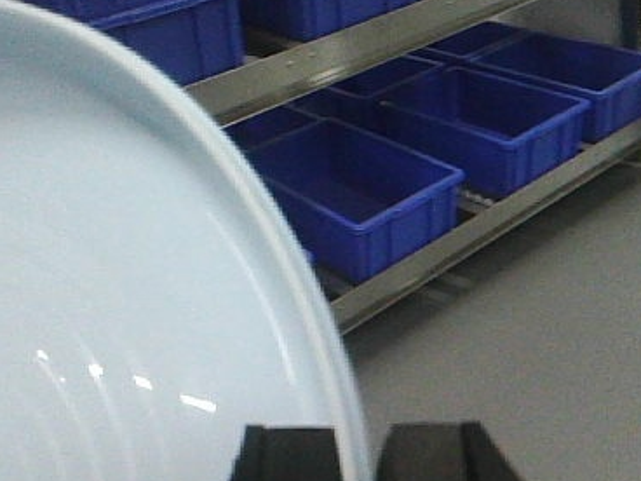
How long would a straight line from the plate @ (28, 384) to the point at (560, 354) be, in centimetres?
Around 184.8 cm, point to point.
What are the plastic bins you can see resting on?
Metal rack shelves
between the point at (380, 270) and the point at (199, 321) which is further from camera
The point at (380, 270) is the farther one.
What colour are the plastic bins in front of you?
Dark blue
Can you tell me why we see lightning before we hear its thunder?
Light travels much faster than sound, so the flash reaches us first.
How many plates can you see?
I can see one plate.
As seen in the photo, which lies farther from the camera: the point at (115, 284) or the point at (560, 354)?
The point at (560, 354) is more distant.
